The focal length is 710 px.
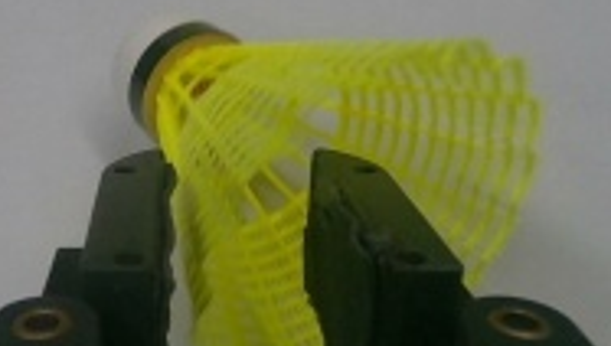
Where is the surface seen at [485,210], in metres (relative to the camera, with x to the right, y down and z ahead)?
(0.032, 0.007, 0.137)

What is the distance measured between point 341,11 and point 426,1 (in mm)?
21

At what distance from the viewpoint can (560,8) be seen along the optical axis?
0.183 meters

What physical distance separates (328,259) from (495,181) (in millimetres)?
62

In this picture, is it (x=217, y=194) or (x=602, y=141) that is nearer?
(x=217, y=194)

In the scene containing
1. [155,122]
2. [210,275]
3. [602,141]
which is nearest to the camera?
[210,275]

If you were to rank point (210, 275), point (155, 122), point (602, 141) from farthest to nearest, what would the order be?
point (602, 141), point (155, 122), point (210, 275)

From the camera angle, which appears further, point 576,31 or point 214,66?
point 576,31

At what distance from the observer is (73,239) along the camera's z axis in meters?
0.142

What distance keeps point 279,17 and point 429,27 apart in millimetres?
36

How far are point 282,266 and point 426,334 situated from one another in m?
0.041

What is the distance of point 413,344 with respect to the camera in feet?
0.248

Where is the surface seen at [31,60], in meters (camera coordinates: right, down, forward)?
(-0.069, -0.028, 0.170)

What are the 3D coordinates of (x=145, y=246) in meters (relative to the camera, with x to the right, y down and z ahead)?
(-0.018, 0.008, 0.077)

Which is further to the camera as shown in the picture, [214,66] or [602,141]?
[602,141]

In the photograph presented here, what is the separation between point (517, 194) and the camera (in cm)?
14.6

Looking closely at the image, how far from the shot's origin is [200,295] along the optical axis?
0.111 m

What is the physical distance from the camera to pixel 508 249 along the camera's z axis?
0.144m

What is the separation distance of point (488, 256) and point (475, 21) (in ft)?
0.215

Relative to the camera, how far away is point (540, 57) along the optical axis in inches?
6.85

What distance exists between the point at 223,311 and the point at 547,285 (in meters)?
0.065

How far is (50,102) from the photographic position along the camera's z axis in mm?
162

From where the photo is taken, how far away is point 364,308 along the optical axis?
7.7 cm
